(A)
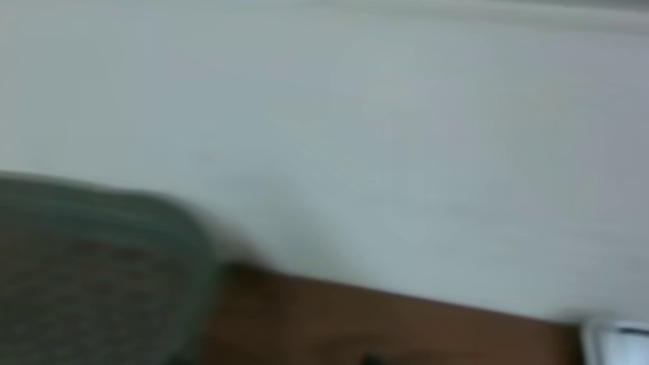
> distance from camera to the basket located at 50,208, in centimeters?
34.6 centimetres.
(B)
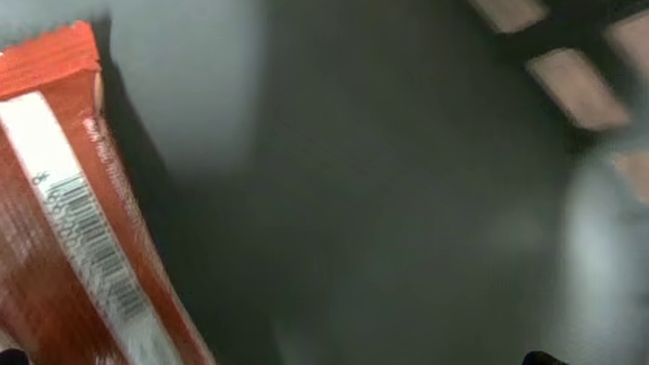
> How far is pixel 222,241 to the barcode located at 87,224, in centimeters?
3.4 centimetres.
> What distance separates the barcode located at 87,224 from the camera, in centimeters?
10.9 centimetres.
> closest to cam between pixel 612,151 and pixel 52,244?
Pixel 52,244.
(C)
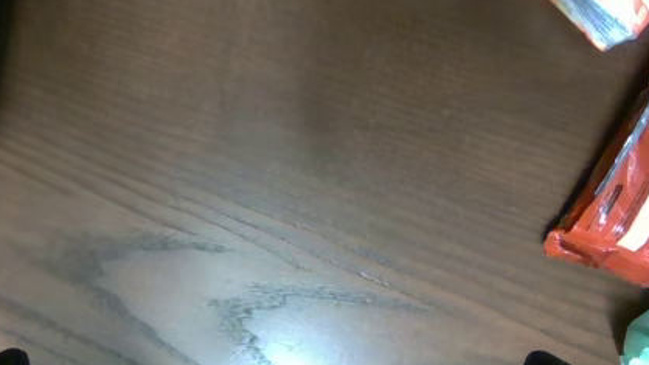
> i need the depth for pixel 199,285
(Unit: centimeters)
26.5 centimetres.
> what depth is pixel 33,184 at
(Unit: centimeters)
26.2 centimetres.
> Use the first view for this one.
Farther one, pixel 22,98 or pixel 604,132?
Pixel 22,98.
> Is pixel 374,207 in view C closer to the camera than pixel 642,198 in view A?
Yes.
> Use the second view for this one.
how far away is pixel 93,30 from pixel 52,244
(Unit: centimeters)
5.2 centimetres.
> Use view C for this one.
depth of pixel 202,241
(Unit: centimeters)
26.4 centimetres.
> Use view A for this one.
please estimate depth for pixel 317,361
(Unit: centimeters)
56.6 centimetres.
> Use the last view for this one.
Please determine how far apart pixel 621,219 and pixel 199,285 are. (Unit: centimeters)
20.6 centimetres.
